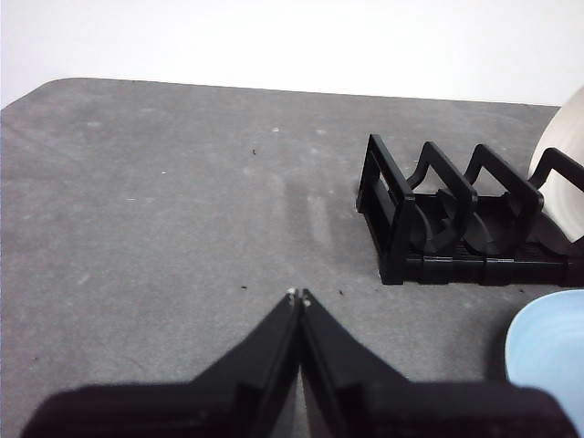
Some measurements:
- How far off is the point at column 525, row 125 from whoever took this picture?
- Estimated at 0.69 meters.
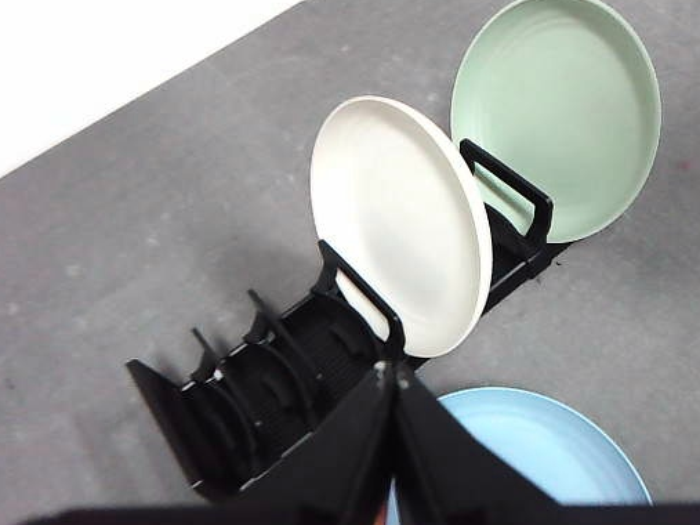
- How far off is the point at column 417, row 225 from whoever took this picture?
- Estimated at 0.47 meters.
